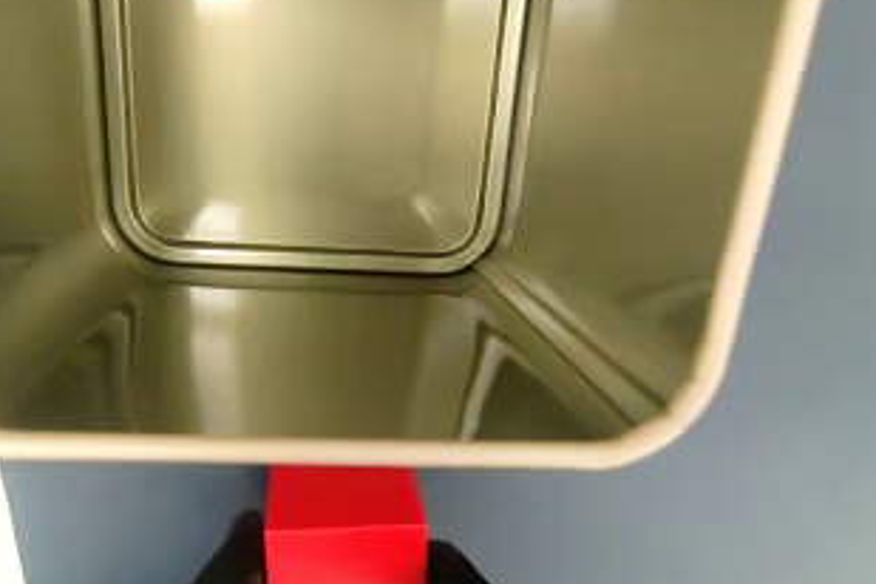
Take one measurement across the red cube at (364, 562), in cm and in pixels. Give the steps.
Actual size: about 3.1 cm
Opposite edges: (265, 562), (426, 562)
Size in pixels = 426 - 265 = 161 px
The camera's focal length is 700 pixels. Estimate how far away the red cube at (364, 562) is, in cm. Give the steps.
Depth = focal length * actual size / size in pixels = 700 * 3.1 / 161 = 13.5 cm
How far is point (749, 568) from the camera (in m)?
0.198
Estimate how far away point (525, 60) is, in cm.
13.7
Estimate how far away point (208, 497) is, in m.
0.164
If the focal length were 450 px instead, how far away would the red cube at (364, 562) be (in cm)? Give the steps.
Depth = focal length * actual size / size in pixels = 450 * 3.1 / 161 = 8.7 cm
